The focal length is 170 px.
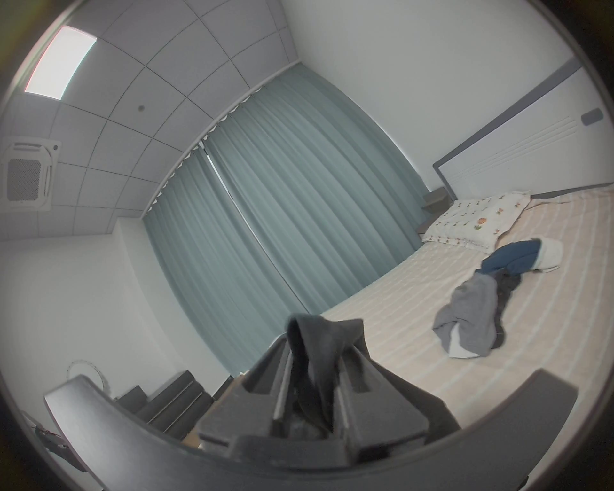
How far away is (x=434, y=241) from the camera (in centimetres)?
99.1

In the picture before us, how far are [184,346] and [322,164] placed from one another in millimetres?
2747

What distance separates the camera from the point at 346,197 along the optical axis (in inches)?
58.29

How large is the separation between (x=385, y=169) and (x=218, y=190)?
1.79 metres

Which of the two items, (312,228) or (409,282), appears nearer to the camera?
(409,282)

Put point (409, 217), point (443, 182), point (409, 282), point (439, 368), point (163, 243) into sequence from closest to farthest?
point (439, 368)
point (409, 282)
point (443, 182)
point (409, 217)
point (163, 243)

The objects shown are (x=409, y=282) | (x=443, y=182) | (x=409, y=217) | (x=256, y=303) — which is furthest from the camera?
(x=256, y=303)

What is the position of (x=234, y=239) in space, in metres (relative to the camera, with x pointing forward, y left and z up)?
(1.702, 0.775, 0.065)

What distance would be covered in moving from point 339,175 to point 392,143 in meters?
0.66

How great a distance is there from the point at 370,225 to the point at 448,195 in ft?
2.42

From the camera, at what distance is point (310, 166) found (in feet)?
4.99

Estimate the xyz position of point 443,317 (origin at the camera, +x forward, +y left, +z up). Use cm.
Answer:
(40.3, -43.0, -22.4)

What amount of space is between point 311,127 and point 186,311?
2.81m

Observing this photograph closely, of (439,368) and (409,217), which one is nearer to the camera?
(439,368)

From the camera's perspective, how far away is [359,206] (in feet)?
4.81

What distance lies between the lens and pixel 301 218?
5.129 ft

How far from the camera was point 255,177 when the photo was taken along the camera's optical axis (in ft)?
5.32

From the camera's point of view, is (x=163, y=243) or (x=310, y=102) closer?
(x=310, y=102)

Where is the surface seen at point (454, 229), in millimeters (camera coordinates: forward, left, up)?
(753, -851, 94)

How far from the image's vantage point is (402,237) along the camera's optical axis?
141.0 centimetres

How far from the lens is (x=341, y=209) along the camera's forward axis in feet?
4.91

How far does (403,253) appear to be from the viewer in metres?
1.41

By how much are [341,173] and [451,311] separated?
4.636ft
